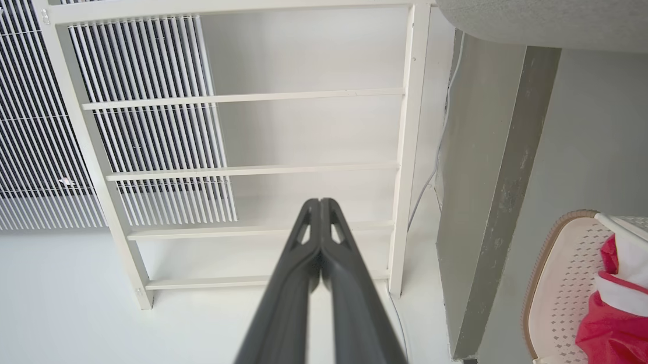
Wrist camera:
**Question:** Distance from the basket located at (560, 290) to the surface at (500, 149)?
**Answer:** 32 cm.

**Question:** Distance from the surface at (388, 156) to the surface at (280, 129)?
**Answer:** 40 cm.

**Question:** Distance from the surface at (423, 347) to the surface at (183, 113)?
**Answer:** 102 cm.

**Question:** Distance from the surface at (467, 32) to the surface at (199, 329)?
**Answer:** 108 cm.

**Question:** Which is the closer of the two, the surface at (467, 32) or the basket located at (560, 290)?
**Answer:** The surface at (467, 32).

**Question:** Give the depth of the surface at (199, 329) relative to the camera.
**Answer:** 93 cm.

